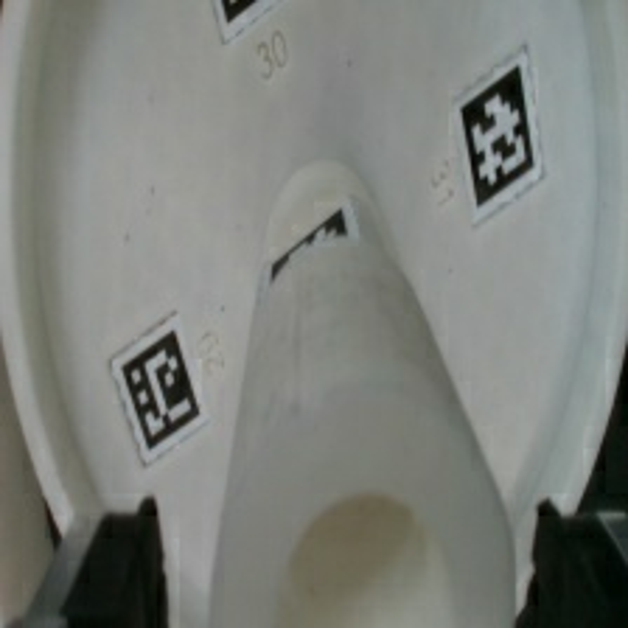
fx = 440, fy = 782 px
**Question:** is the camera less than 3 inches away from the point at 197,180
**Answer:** no

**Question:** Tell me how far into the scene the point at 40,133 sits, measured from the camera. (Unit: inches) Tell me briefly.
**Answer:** It's about 5.3 inches away.

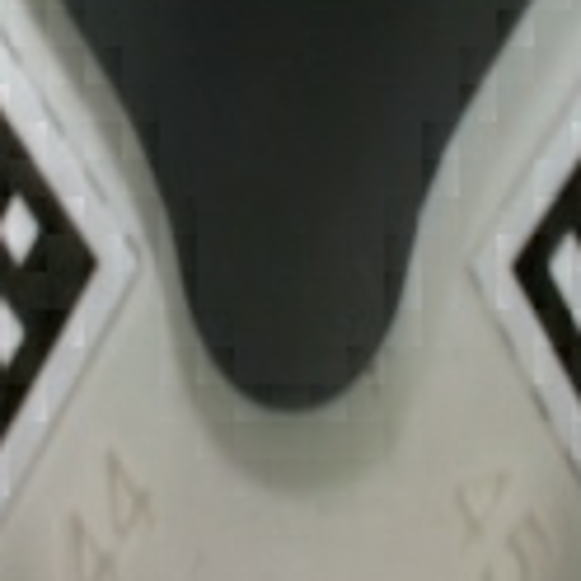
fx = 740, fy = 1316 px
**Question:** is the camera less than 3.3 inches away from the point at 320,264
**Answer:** no

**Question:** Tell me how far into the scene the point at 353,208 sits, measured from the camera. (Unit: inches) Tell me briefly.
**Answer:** It's about 6.2 inches away.

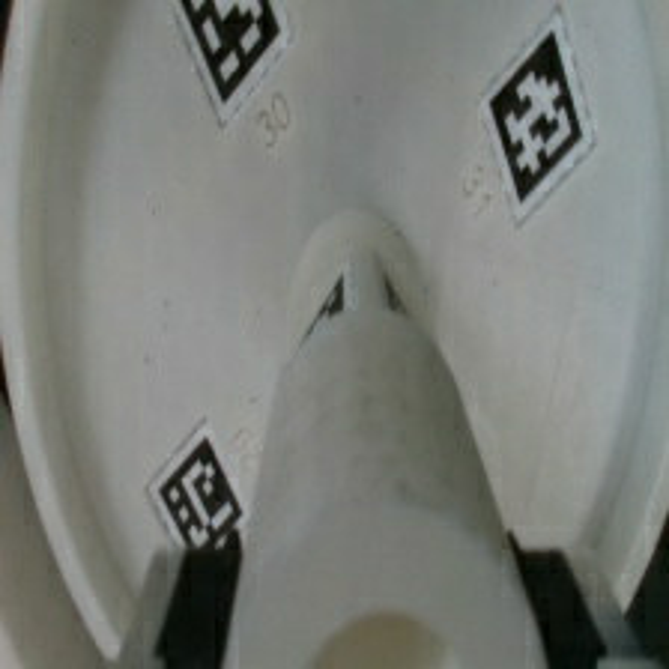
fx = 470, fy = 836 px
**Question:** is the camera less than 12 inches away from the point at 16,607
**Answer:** yes

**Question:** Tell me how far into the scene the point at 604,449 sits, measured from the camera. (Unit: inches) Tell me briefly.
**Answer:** It's about 6.0 inches away.

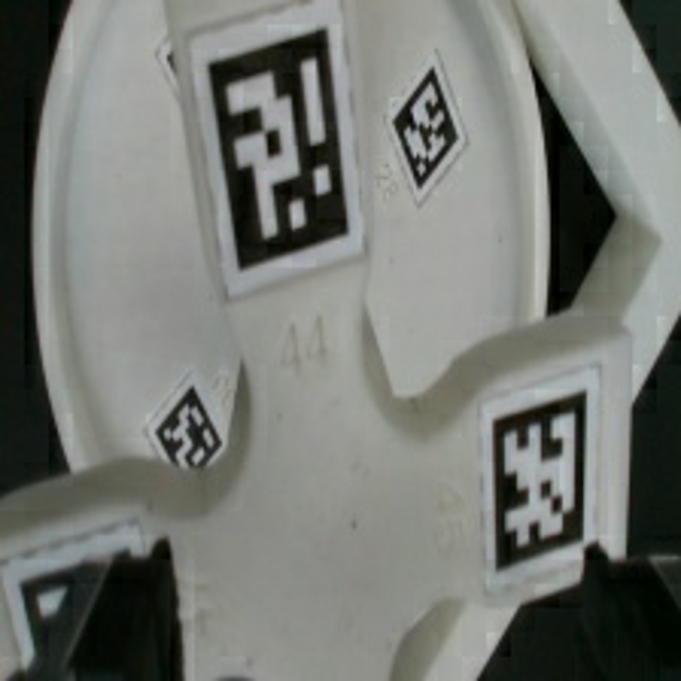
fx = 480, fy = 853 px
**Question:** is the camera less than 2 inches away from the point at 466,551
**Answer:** no

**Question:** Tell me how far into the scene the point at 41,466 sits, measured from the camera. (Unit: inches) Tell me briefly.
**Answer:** It's about 8.2 inches away.

